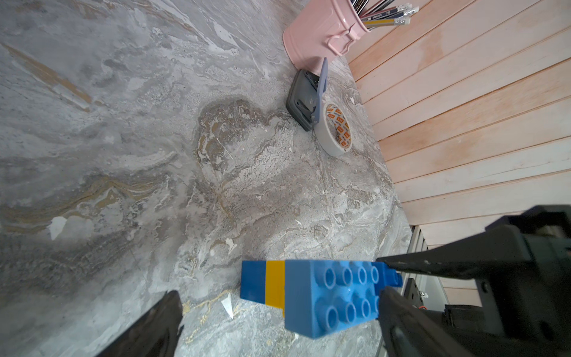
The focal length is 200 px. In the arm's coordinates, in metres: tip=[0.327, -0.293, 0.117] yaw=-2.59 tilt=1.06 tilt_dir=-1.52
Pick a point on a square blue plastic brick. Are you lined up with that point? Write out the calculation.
Square blue plastic brick: pixel (332, 299)
Going straight down, the gripper lands at: (199, 286)
Offset right in the picture: about 0.024 m
Offset up in the picture: about -0.002 m
Picture right, in the arm's axes = (cos(yaw), sin(yaw)) = (cos(-2.59), sin(-2.59)) = (-0.852, -0.524)
Picture up, in the arm's axes = (-sin(yaw), cos(yaw)) = (0.524, -0.852)
Move = offset right * picture right + offset up * picture up = 0.024 * (-0.852, -0.524) + (-0.002) * (0.524, -0.852) = (-0.021, -0.011) m
Goal = tip + move = (0.327, -0.293) + (-0.021, -0.011) = (0.306, -0.304) m
Distance to move = sqrt((-0.021)^2 + (-0.011)^2) = 0.024 m
Lined up (within 0.02 m)? 0.024 >= 0.02, so no
